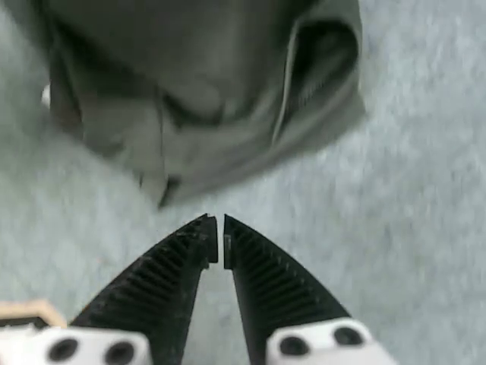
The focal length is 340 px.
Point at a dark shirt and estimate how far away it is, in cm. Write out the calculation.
Position in the image: (205, 91)
Edge pixels: (44, 103), (362, 103)
Size in the image = 362 − 44 = 318 px
Actual size ≈ 18.6 cm
Depth = focal length × actual size / size in the image = 340 × 18.6 / 318 = 19.9 cm
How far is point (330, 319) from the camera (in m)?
0.08
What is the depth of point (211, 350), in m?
0.26
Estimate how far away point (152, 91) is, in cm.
20.0
